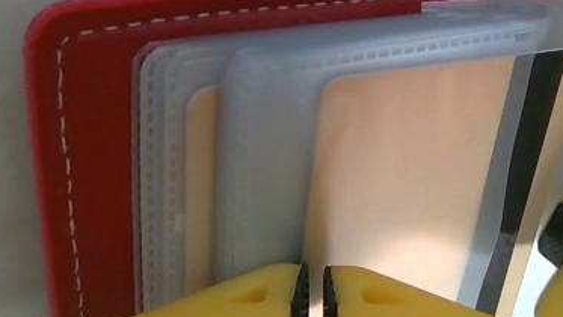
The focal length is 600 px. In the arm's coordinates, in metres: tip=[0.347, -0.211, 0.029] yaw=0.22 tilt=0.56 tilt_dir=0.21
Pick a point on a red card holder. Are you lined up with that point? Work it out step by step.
Red card holder: pixel (83, 44)
Spot straight below the gripper: (305, 280)
Gap right in the image ≈ -0.026 m
Gap up in the image ≈ 0.046 m
Image right, in the arm's axes = (cos(yaw), sin(yaw)) = (cos(0.22), sin(0.22)) = (0.976, 0.218)
Image up, in the arm's axes = (-sin(yaw), cos(yaw)) = (-0.218, 0.976)
Move = gap right × image right + gap up × image up = -0.026 × (0.976, 0.218) + 0.046 × (-0.218, 0.976) = (-0.035, 0.039) m
Goal = tip + move = (0.347, -0.211) + (-0.035, 0.039) = (0.312, -0.172) m
Distance to move = √((-0.035)² + 0.039²) = 0.052 m
Lined up (within 0.02 m)? 0.052 ≥ 0.02, so no
